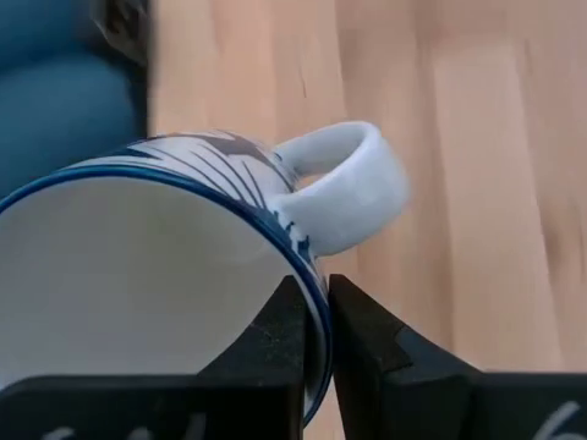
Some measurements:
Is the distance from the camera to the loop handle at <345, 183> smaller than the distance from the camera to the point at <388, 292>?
Yes.
